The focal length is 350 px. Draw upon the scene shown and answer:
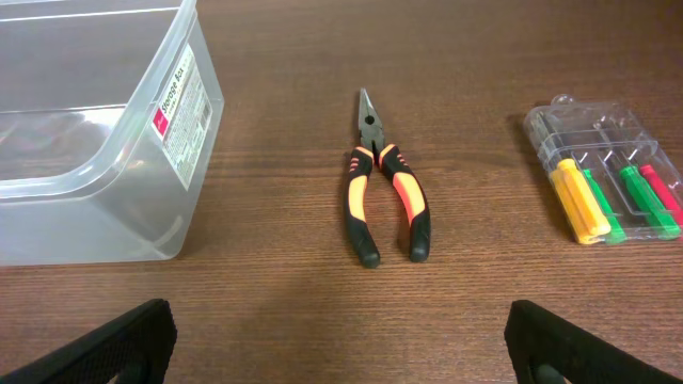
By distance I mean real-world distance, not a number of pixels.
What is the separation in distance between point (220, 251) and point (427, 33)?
30.2 cm

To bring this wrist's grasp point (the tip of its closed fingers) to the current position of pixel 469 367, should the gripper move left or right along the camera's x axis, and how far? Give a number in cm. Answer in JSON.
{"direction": "right", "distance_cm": 6.8}

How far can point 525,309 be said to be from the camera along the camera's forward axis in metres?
0.087

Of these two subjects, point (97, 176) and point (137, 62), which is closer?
point (97, 176)

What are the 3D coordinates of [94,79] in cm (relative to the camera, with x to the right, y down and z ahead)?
(-22.0, -10.0, 30.9)

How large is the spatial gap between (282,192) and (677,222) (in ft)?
0.815

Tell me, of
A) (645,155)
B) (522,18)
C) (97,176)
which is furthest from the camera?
(522,18)

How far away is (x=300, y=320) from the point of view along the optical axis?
19.9 cm

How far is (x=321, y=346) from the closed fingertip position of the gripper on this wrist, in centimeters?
10.9

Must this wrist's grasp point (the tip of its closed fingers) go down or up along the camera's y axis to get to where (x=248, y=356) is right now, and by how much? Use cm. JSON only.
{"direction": "down", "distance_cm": 5.7}

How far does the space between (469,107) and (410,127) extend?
0.056 metres

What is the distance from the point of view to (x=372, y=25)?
15.10 inches

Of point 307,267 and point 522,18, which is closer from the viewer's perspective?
point 307,267

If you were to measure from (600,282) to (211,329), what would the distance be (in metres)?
0.227

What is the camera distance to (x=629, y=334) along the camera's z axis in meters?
0.182

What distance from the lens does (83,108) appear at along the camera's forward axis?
0.331 meters

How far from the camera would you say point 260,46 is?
373 mm

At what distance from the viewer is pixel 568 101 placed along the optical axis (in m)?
0.285

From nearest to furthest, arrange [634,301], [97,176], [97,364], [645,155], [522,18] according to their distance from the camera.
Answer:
[97,364] → [97,176] → [634,301] → [645,155] → [522,18]

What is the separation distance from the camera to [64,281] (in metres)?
0.225

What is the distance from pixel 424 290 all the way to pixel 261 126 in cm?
18.8

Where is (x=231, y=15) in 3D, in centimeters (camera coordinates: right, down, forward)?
(-13.1, -21.5, 42.1)

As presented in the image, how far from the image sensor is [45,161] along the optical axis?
0.957 ft

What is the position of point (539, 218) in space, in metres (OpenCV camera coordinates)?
(0.132, 0.018, 0.227)

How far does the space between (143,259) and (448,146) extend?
9.18 inches

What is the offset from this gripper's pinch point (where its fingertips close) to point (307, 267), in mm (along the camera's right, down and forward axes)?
(-19, 13, 124)
